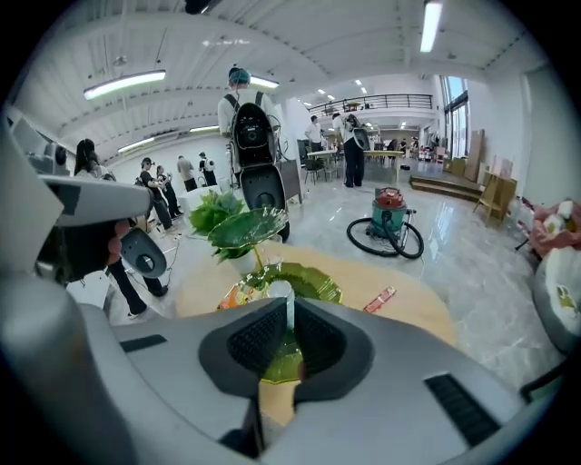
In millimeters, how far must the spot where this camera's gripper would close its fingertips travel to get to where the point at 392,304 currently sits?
388

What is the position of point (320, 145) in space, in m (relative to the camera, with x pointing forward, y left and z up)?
(3.552, -0.893, 2.489)

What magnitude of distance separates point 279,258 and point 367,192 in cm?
249.9

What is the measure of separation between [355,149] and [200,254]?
3213 mm

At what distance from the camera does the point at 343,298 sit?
1.190 ft

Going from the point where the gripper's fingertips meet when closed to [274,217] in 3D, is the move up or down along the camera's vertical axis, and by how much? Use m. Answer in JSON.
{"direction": "up", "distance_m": 0.084}

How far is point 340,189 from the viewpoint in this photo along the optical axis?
9.008 ft

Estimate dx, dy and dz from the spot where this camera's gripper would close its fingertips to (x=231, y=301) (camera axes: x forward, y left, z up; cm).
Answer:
(9.1, 8.6, -6.0)

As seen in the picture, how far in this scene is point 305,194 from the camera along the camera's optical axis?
2.615 meters

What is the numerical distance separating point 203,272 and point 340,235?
1.269 metres

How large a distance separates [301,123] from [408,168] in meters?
3.865

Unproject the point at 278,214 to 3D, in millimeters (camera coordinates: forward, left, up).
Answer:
(305, 24, 38)

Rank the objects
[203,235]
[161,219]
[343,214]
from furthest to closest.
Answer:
[161,219] > [343,214] > [203,235]

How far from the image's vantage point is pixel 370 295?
34.8 centimetres

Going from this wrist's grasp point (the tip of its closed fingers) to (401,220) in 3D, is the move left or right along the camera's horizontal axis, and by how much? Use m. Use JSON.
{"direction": "right", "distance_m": 1.069}

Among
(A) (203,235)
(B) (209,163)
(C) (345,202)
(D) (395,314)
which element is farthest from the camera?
(B) (209,163)

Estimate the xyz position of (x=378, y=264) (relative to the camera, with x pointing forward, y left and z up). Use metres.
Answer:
(0.982, -0.718, -0.267)

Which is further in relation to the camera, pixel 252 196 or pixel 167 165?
pixel 167 165

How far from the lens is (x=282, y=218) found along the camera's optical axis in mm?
280

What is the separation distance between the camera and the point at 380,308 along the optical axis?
30.7 cm

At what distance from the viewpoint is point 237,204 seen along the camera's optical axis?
1.561ft

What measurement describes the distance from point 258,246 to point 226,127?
95.2cm

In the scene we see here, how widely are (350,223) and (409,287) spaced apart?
126.1 centimetres

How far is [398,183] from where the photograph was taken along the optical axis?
103.64 inches

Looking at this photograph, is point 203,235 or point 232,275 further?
point 232,275

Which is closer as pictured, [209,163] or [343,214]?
[343,214]

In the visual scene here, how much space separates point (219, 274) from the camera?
1.773ft
